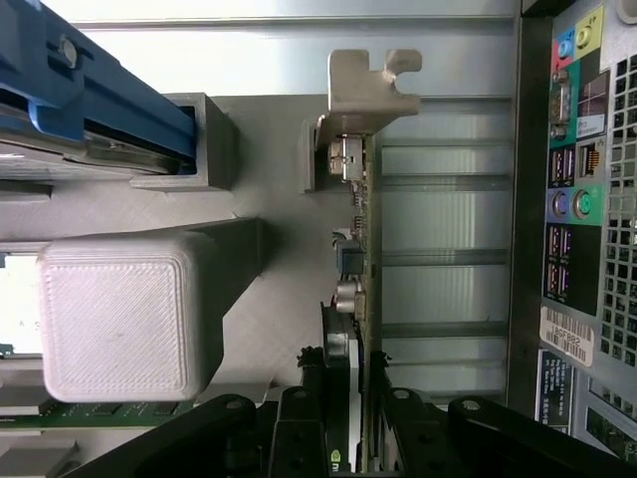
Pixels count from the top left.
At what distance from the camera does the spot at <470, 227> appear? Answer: The spot at <470, 227> has a depth from the camera of 21.0 centimeters.
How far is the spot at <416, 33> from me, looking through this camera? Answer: The camera sees the spot at <416, 33> at a depth of 19.9 centimeters.
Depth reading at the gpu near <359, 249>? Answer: By my estimate, the gpu near <359, 249> is 14.0 centimeters from the camera.
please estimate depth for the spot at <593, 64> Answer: The depth at the spot at <593, 64> is 15.7 centimeters.
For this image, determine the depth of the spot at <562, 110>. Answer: The distance from the camera to the spot at <562, 110> is 17.5 centimeters.
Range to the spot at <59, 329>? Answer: The distance between the lens and the spot at <59, 329> is 6.5 centimeters.
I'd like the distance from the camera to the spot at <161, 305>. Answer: From where the picture was taken, the spot at <161, 305> is about 6.4 centimeters away.
